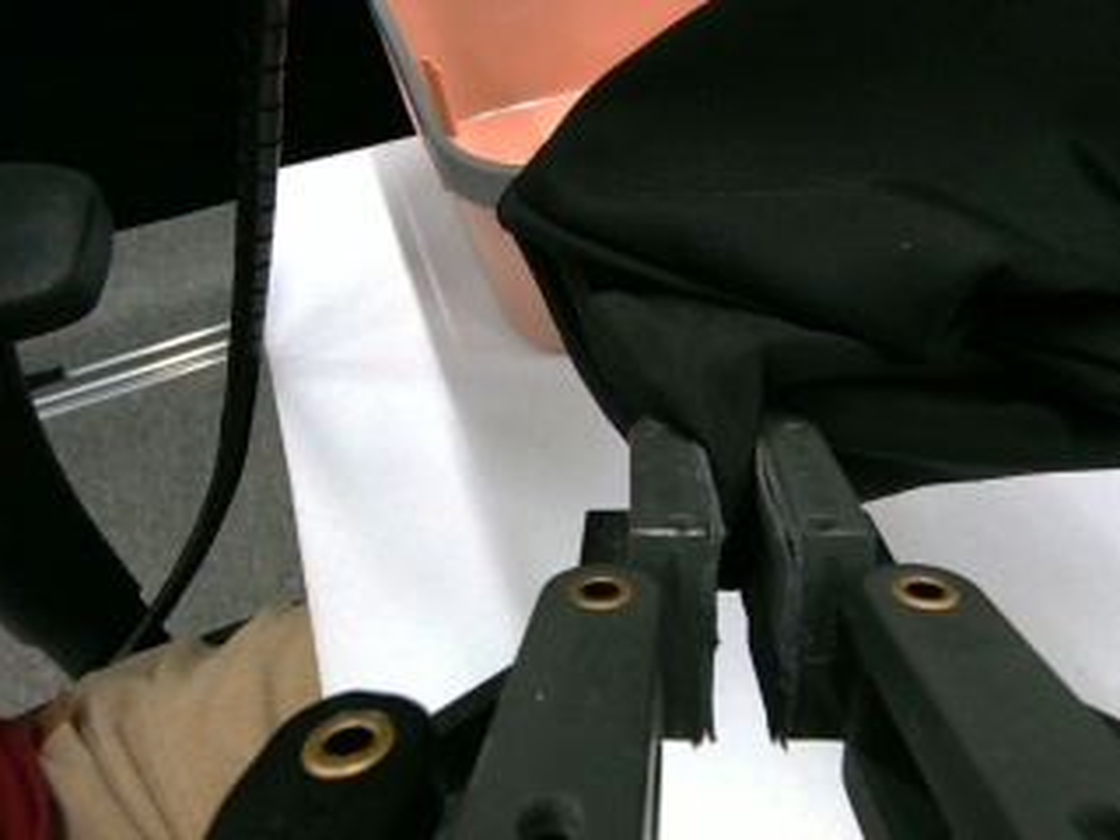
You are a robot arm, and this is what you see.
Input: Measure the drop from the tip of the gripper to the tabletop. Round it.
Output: ~12cm.
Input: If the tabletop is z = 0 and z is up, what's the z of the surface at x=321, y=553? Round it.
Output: ~0cm.
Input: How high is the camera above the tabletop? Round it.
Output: ~22cm.
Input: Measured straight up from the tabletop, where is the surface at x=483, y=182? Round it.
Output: ~9cm.
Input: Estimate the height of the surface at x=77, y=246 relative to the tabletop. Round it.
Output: ~5cm.
